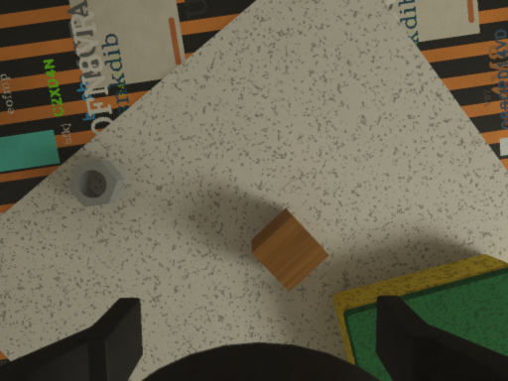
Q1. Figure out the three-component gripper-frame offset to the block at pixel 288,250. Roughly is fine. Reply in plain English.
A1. Head 2 cm to the right, 2 cm up and 5 cm forward.

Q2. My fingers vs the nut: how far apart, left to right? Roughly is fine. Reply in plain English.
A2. Roughly 11 cm to the left for the nut.

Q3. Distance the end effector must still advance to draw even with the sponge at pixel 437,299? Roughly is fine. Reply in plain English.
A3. Looks like 5 cm.

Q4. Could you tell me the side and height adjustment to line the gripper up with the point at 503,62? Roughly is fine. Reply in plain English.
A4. Approximately 15 cm to the right and 13 cm up.

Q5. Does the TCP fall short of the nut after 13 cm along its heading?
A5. No

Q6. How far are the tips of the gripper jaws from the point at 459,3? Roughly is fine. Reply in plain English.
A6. Around 22 cm to the point at 459,3.

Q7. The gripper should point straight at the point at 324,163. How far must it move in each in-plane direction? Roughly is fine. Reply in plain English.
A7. Shift it 4 cm to the right and 7 cm up.

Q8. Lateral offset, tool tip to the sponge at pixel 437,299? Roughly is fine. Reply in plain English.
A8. Roughly 10 cm to the right for the sponge at pixel 437,299.

